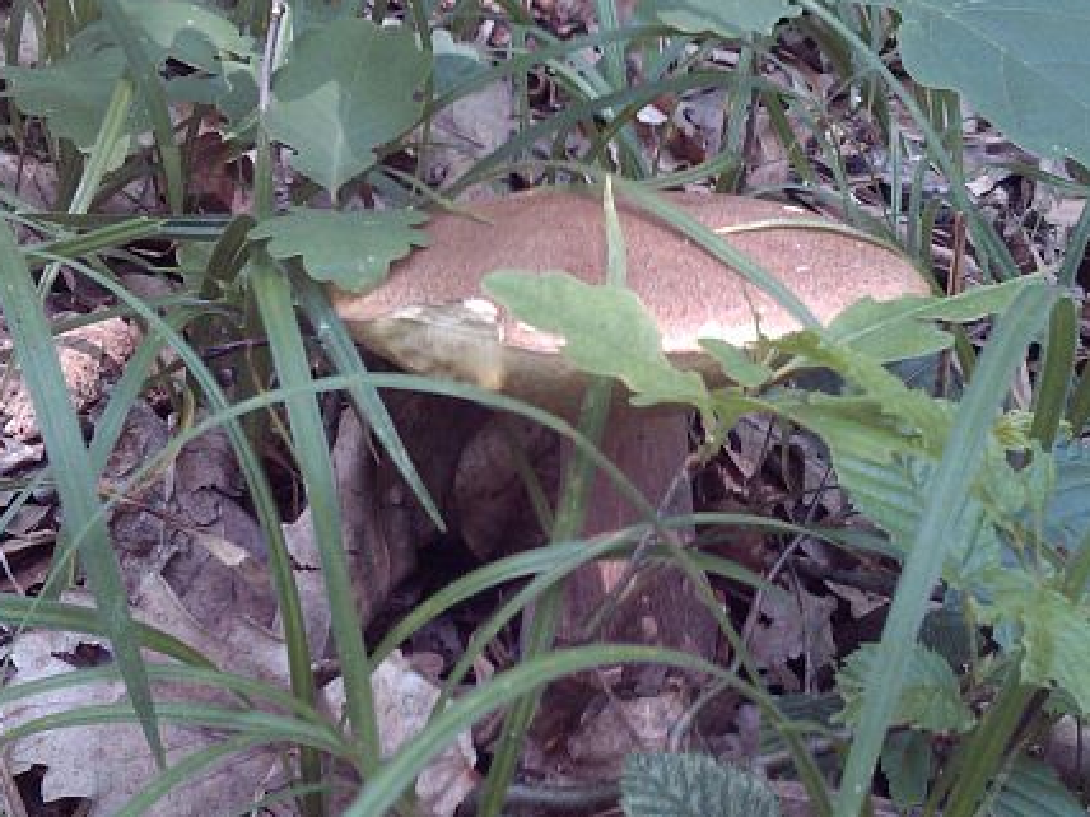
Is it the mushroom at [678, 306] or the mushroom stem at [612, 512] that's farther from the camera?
mushroom stem
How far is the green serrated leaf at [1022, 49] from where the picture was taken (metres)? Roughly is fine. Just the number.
0.48
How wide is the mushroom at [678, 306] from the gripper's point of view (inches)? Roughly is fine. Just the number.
5
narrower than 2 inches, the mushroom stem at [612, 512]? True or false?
True
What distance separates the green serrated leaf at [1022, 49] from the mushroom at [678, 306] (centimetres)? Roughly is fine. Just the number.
10
